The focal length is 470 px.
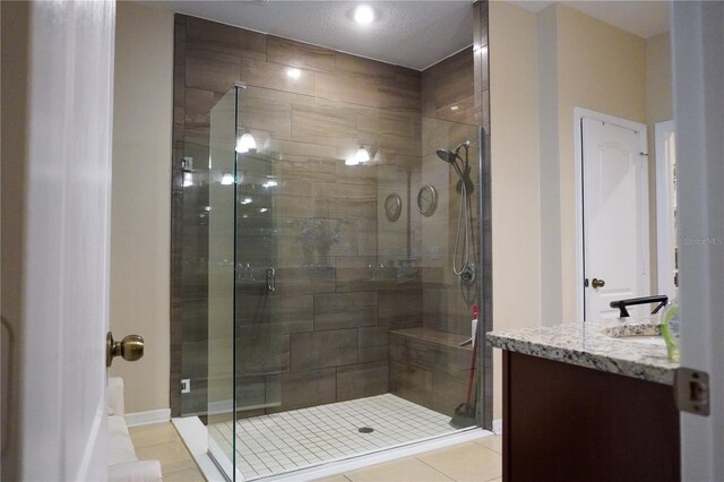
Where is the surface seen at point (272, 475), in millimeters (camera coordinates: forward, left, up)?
(2477, 475, -1240)

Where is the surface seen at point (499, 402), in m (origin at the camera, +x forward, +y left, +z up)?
(3.19, -0.93, -1.10)

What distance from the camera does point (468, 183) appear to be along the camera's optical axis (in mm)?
3447

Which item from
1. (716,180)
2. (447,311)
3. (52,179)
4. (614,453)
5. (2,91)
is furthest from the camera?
(447,311)

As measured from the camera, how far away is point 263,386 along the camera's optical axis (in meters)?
3.35

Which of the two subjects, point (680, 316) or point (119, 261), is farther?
point (119, 261)

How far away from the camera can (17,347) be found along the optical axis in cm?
31

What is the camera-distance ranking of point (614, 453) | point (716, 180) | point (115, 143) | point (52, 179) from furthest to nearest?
point (115, 143) → point (614, 453) → point (716, 180) → point (52, 179)

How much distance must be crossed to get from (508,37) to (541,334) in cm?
271

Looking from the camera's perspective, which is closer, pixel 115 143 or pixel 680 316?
pixel 680 316

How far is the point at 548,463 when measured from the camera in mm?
1203

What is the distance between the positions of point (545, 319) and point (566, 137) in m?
1.34

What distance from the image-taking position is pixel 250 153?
321cm

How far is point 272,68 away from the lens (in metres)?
3.76

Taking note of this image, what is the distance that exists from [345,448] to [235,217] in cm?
155

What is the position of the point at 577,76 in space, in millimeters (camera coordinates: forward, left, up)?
(3486, -1603, 1224)

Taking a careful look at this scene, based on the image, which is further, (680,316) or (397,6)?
(397,6)

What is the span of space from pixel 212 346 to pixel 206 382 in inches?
15.3

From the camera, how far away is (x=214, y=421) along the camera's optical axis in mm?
2760

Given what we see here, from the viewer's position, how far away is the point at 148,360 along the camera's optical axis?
3.21 meters

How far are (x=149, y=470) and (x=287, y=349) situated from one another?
2.07 m

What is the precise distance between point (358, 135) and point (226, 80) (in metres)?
1.07

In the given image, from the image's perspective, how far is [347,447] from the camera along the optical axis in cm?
287
